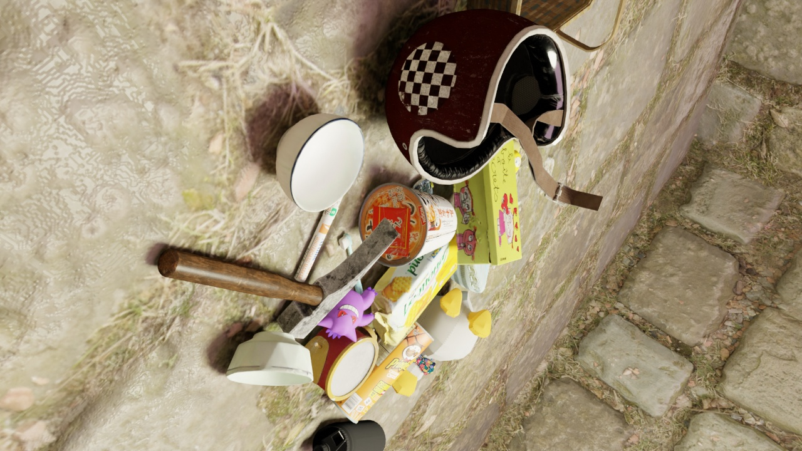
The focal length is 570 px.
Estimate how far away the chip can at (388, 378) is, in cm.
110.8
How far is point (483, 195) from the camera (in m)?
0.974
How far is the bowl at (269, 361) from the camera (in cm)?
79.4
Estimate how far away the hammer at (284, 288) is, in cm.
71.9
